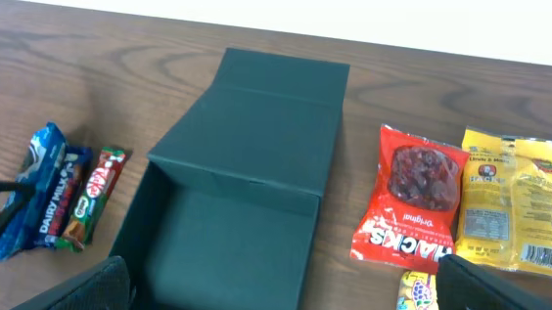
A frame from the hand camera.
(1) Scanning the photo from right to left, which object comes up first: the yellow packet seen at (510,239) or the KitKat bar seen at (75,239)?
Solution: the yellow packet
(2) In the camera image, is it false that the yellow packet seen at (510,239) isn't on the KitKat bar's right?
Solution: yes
